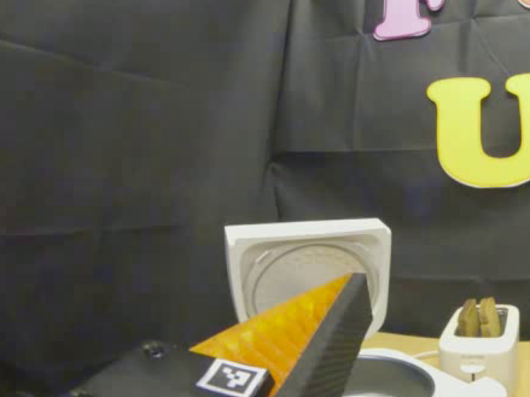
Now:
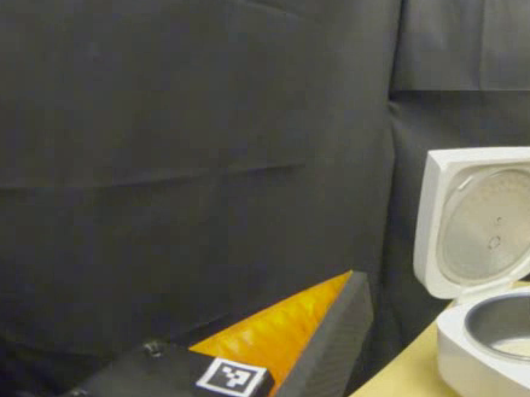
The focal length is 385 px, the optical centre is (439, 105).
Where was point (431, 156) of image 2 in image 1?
[227, 232]
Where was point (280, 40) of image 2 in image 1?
[150, 107]
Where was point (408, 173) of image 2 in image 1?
hidden
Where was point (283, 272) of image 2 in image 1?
[173, 326]
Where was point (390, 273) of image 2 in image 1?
hidden
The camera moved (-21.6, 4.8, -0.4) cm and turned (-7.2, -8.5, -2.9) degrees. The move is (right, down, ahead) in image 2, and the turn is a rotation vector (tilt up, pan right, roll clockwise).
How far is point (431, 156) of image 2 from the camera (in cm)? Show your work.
Match in image 1: (227, 232)
Lens distortion: too large to triangulate
Depth by eye ≈ 51.0 cm
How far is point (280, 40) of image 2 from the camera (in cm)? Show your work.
Match in image 1: (150, 107)
Lens distortion: too large to triangulate
Depth by eye ≈ 86.8 cm
